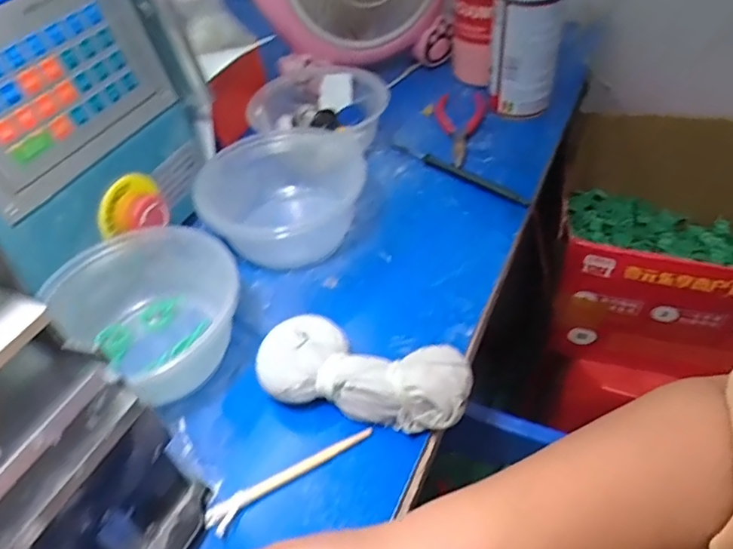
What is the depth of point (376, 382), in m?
0.344
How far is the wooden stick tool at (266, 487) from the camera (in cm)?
33.8
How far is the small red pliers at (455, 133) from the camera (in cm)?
57.5
